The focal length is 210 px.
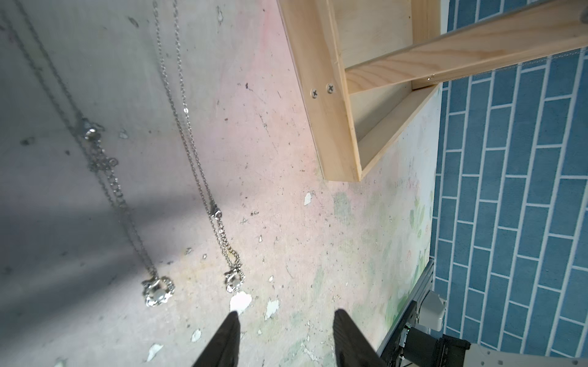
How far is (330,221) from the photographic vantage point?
0.225 metres

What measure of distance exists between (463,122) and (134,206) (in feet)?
2.361

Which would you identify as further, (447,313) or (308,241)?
(447,313)

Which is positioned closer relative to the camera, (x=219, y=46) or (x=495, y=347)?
(x=219, y=46)

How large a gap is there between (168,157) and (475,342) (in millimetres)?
930

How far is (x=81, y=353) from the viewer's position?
0.093 meters

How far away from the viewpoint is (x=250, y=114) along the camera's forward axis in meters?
0.142

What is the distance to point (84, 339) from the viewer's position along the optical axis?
0.306 feet

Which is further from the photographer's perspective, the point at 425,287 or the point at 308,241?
the point at 425,287

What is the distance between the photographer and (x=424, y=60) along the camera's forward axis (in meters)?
0.118

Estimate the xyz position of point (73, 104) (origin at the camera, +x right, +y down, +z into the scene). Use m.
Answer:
(-0.087, -0.035, 0.084)

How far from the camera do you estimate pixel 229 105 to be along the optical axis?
130 millimetres

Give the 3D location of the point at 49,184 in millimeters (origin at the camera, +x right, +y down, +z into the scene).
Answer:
(-94, -5, 81)

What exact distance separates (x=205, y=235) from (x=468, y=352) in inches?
19.51

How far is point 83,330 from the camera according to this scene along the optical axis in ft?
0.305

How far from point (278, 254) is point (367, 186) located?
0.166 m

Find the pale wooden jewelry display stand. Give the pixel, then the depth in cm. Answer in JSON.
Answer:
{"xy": [321, 95], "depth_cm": 16.4}

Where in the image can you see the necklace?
[234, 280]

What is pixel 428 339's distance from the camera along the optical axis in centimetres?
42.4
